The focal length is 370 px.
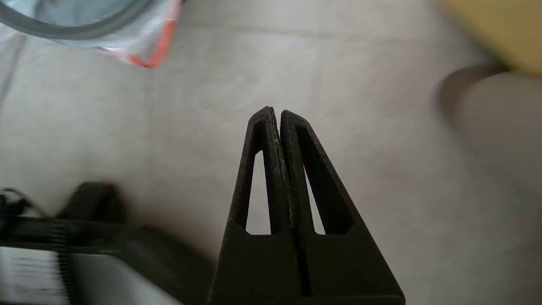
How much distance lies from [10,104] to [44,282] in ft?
1.195

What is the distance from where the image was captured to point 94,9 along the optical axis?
14.48 inches

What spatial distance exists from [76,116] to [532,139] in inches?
28.03

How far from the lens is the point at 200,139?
68.4 centimetres

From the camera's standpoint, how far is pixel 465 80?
0.591m

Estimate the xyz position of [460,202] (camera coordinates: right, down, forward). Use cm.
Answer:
(36.1, 9.5, 72.8)

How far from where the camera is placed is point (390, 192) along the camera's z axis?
722mm

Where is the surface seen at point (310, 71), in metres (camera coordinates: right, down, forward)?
(0.067, -0.143, 0.642)

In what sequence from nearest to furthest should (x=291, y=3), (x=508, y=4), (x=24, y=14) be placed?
(x=24, y=14), (x=508, y=4), (x=291, y=3)

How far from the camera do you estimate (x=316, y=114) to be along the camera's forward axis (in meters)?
0.668

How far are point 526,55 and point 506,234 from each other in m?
0.404

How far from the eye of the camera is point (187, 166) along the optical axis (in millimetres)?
703

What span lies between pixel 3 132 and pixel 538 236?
3.509 feet

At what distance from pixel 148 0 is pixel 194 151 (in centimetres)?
37.3

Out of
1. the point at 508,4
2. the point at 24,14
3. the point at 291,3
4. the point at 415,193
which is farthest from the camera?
the point at 415,193

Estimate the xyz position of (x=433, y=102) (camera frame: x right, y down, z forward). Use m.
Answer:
(0.288, -0.090, 0.667)

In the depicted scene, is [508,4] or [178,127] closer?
[508,4]

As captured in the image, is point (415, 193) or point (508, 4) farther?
point (415, 193)

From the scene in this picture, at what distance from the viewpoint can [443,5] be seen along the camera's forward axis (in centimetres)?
60.6

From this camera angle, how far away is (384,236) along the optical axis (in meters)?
0.752

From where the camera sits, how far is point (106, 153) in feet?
2.270

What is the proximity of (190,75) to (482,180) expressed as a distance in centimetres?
58.0

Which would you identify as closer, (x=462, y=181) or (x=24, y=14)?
(x=24, y=14)
